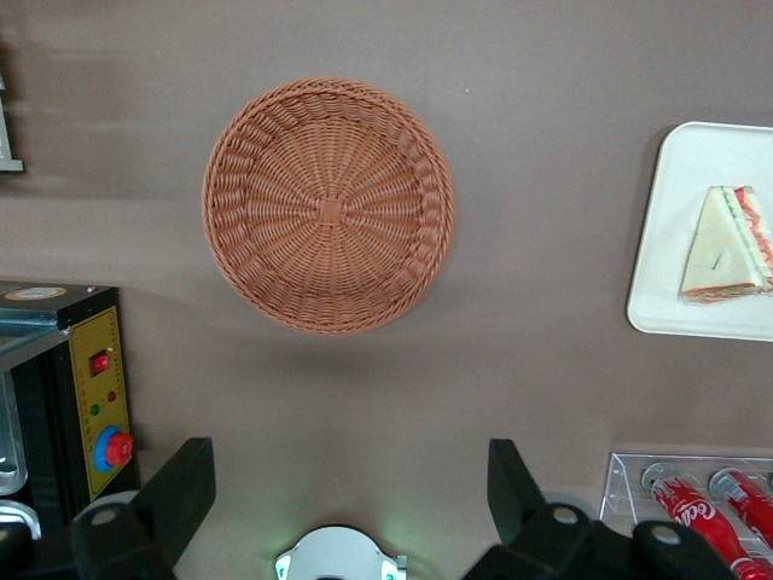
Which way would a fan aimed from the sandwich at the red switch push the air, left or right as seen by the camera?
Left.
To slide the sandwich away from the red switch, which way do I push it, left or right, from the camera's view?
Right.
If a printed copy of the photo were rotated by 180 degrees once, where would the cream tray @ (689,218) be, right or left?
Left.
